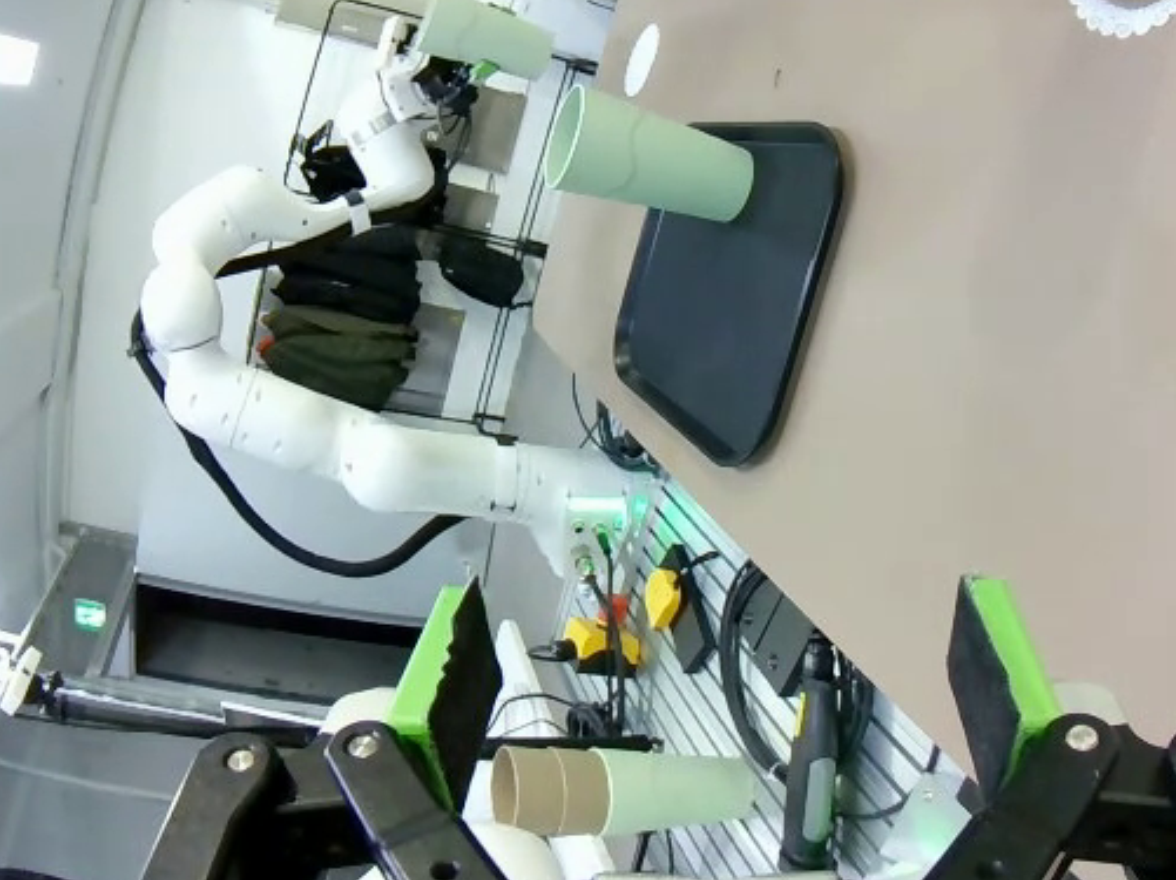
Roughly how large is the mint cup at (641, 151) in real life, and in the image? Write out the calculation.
True span ≈ 16.9 cm
Opposite edges: (553, 134), (751, 174)
Apparent span = √((751 - 553)² + (174 - 134)²) = 202 px
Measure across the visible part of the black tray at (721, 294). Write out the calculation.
True span ≈ 26.4 cm
Opposite edges: (680, 431), (769, 124)
Apparent span = √((769 - 680)² + (431 - 124)²) = 320 px
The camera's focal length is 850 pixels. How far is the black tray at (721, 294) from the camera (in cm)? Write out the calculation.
Depth = focal length · true span / apparent span = 850 · 26.4 / 320 = 70.1 cm
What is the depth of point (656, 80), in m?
0.96
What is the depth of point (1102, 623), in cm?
33.5
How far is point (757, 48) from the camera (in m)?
0.74
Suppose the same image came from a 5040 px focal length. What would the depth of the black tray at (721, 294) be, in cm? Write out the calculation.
Depth = focal length · true span / apparent span = 5040 · 26.4 / 320 = 415.8 cm
